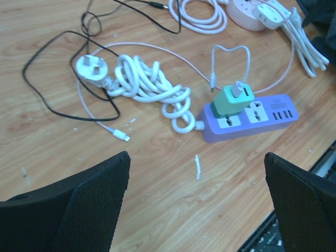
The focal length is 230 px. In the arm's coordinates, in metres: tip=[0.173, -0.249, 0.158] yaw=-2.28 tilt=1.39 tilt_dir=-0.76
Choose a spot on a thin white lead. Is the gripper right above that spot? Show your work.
Thin white lead: at (231, 50)
Spot straight below the gripper: (160, 200)
Gap right in the image ≈ 0.101 m
Gap up in the image ≈ 0.272 m
Image right, in the arm's axes = (cos(yaw), sin(yaw)) = (cos(-2.28), sin(-2.28)) = (-0.651, -0.759)
Image up, in the arm's axes = (-sin(yaw), cos(yaw)) = (0.759, -0.651)
Move = gap right · image right + gap up · image up = 0.101 · (-0.651, -0.759) + 0.272 · (0.759, -0.651) = (0.141, -0.254) m
Target = tip + move = (0.173, -0.249) + (0.141, -0.254) = (0.314, -0.503) m
Distance to move = √(0.141² + (-0.254)²) = 0.291 m
Lined up (within 0.02 m)? 0.291 ≥ 0.02, so no
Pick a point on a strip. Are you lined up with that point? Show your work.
Strip: at (256, 123)
Spot straight below the gripper: (160, 200)
Gap right in the image ≈ 0.123 m
Gap up in the image ≈ 0.111 m
Image right, in the arm's axes = (cos(yaw), sin(yaw)) = (cos(-2.28), sin(-2.28)) = (-0.651, -0.759)
Image up, in the arm's axes = (-sin(yaw), cos(yaw)) = (0.759, -0.651)
Move = gap right · image right + gap up · image up = 0.123 · (-0.651, -0.759) + 0.111 · (0.759, -0.651) = (0.004, -0.166) m
Target = tip + move = (0.173, -0.249) + (0.004, -0.166) = (0.177, -0.415) m
Distance to move = √(0.004² + (-0.166)²) = 0.166 m
Lined up (within 0.02 m)? 0.166 ≥ 0.02, so no
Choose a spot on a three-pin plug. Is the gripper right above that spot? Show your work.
Three-pin plug: at (92, 68)
Spot straight below the gripper: (160, 200)
Gap right in the image ≈ -0.103 m
Gap up in the image ≈ 0.133 m
Image right, in the arm's axes = (cos(yaw), sin(yaw)) = (cos(-2.28), sin(-2.28)) = (-0.651, -0.759)
Image up, in the arm's axes = (-sin(yaw), cos(yaw)) = (0.759, -0.651)
Move = gap right · image right + gap up · image up = -0.103 · (-0.651, -0.759) + 0.133 · (0.759, -0.651) = (0.168, -0.008) m
Target = tip + move = (0.173, -0.249) + (0.168, -0.008) = (0.341, -0.257) m
Distance to move = √(0.168² + (-0.008)²) = 0.168 m
Lined up (within 0.02 m)? 0.168 ≥ 0.02, so no
